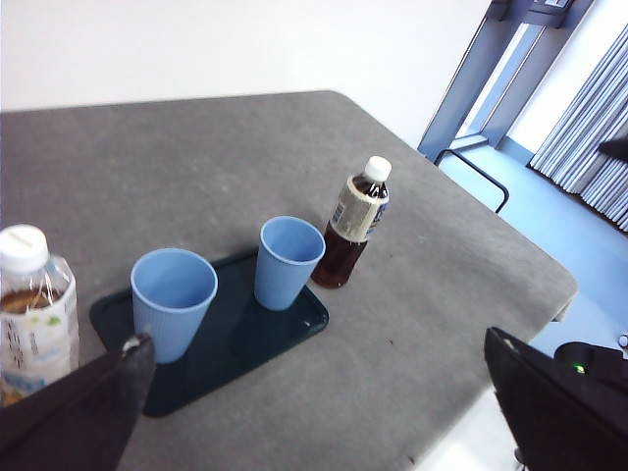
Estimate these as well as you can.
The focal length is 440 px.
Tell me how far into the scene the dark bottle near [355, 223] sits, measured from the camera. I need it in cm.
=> 57.5 centimetres
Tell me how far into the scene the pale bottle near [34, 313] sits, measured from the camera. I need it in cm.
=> 31.6 centimetres
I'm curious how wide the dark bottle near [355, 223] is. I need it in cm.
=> 5.7 centimetres
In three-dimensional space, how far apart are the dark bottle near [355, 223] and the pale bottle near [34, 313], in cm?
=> 36.5 centimetres
